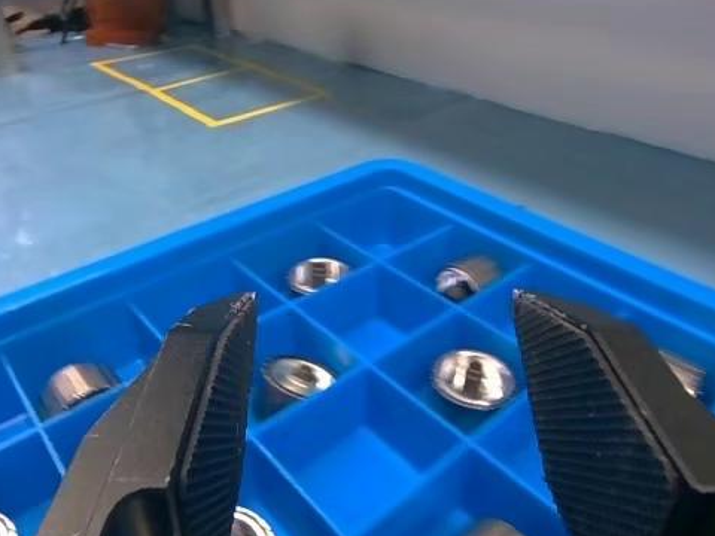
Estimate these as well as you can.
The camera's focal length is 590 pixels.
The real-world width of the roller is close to 3 centimetres.
